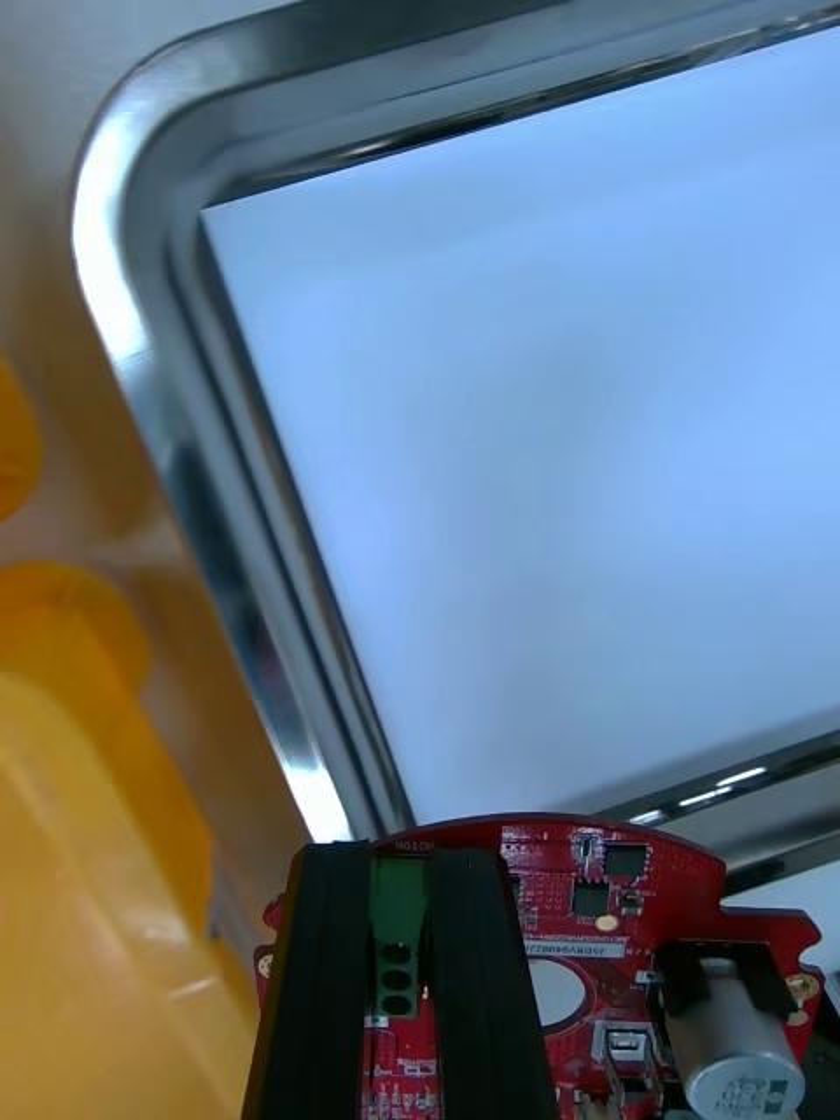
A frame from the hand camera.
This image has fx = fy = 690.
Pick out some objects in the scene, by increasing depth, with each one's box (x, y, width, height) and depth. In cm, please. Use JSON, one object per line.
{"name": "silver metal tray", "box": [74, 0, 766, 887], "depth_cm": 13.2}
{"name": "white paper sheet", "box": [206, 32, 634, 789], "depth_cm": 18.5}

